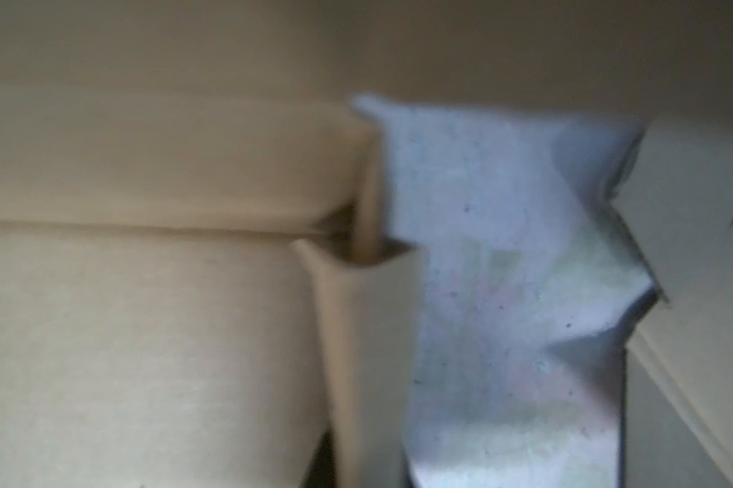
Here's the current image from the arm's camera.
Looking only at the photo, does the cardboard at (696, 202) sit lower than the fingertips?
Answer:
no
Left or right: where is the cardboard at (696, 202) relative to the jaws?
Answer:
right
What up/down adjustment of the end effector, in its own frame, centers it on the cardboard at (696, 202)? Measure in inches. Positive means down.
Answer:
-2.5
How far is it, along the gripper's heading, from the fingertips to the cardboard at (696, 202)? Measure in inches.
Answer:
1.0
